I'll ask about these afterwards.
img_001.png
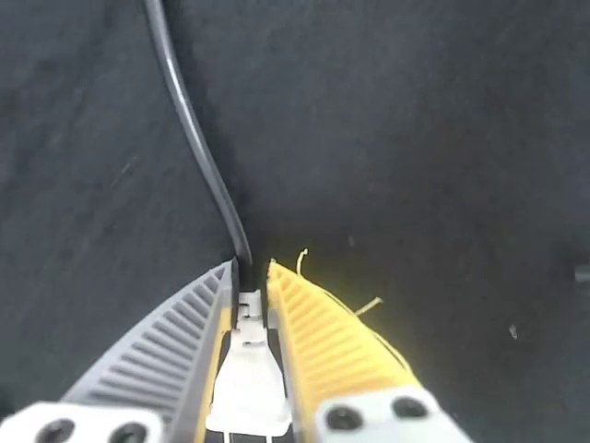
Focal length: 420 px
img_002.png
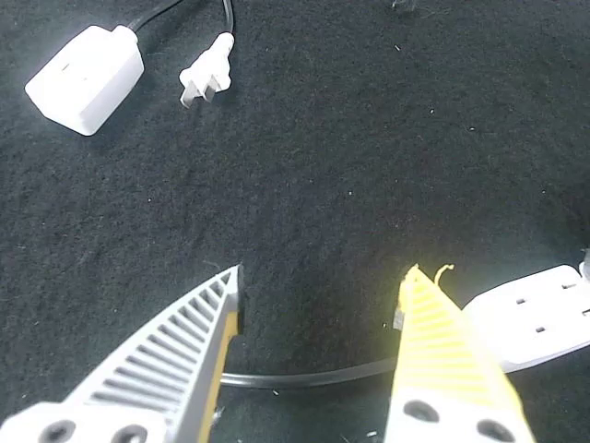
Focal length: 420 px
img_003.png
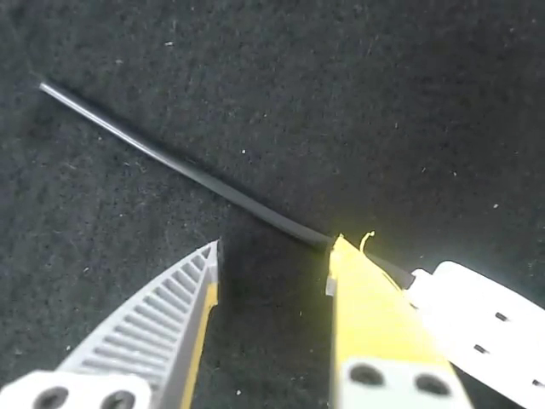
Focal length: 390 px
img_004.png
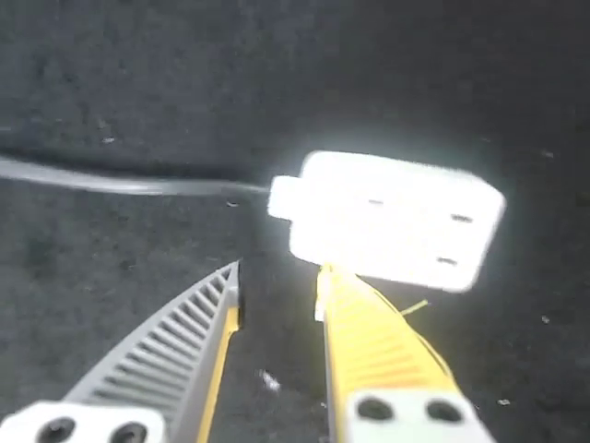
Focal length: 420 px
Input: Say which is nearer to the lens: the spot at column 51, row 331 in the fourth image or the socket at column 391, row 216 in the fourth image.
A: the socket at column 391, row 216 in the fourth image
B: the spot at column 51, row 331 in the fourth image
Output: A
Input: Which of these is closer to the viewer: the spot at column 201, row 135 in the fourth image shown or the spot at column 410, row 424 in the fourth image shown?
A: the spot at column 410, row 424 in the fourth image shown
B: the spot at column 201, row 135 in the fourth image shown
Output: A
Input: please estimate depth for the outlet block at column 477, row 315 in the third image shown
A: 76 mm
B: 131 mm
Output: B
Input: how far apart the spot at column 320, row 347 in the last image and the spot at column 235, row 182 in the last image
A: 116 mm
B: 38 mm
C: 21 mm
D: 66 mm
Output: D
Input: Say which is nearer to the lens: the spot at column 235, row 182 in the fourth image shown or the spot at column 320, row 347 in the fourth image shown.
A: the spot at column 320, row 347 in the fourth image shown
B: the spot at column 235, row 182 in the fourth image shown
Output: B
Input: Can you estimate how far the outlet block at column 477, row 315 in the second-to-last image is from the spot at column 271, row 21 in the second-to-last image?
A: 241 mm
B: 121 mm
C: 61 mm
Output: B
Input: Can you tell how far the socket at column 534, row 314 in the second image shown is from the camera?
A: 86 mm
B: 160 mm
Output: B
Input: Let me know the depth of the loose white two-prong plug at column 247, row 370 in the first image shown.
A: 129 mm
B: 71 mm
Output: A
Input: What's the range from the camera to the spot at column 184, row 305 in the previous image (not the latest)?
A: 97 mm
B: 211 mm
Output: A
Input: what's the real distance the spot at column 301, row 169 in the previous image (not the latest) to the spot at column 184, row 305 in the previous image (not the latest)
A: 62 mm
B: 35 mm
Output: A
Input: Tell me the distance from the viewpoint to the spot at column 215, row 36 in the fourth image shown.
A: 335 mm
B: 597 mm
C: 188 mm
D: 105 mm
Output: D
